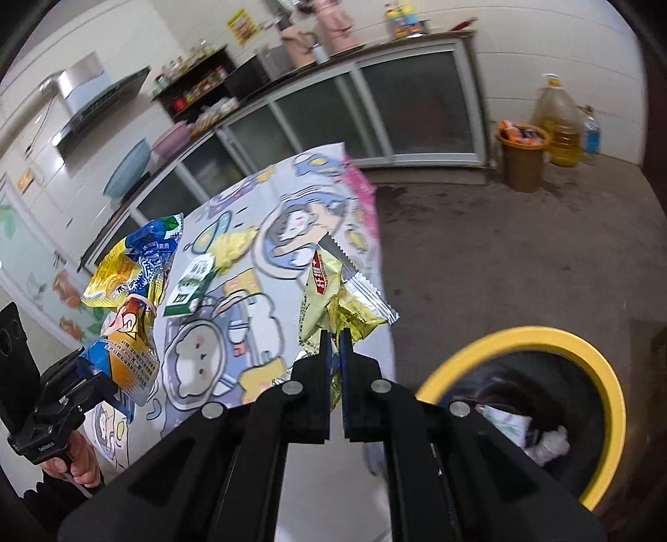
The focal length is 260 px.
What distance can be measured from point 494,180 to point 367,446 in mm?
1281

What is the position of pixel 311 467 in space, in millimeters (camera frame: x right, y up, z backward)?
(-21, -178, -183)

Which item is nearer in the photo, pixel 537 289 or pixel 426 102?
pixel 537 289

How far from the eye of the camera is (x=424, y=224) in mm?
1068

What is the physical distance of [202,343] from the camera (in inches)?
13.94

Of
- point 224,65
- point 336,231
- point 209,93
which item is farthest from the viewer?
point 209,93

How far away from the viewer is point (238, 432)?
0.218 feet

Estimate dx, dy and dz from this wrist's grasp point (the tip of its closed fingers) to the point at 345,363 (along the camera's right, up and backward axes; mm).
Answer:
(4, 0, 33)

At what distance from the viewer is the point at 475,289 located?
0.779m

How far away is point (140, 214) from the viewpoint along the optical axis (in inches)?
52.81

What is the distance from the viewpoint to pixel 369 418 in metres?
0.068

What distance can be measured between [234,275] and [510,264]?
880 mm

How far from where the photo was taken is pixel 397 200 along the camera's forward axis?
1.241 meters

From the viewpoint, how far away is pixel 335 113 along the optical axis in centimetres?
114.0

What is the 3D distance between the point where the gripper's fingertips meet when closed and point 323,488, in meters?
0.161

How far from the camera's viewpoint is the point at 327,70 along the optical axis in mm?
921

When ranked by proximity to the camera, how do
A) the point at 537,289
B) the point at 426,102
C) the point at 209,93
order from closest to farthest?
the point at 537,289, the point at 426,102, the point at 209,93

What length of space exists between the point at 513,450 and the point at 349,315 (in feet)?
0.312

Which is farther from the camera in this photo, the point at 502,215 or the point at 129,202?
the point at 129,202

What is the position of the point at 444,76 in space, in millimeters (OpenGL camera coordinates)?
(443, 780, -737)

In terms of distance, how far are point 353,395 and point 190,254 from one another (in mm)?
615

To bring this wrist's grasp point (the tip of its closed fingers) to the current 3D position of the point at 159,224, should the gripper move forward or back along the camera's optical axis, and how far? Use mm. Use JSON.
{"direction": "forward", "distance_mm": 54}

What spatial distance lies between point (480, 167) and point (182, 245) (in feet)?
4.045

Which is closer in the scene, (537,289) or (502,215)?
(537,289)

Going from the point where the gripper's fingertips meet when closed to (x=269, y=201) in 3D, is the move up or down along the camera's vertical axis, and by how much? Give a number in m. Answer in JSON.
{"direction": "up", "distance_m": 0.191}

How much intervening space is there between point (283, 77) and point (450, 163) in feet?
3.818

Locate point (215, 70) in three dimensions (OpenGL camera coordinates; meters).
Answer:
(-1.093, 1.849, -1.627)
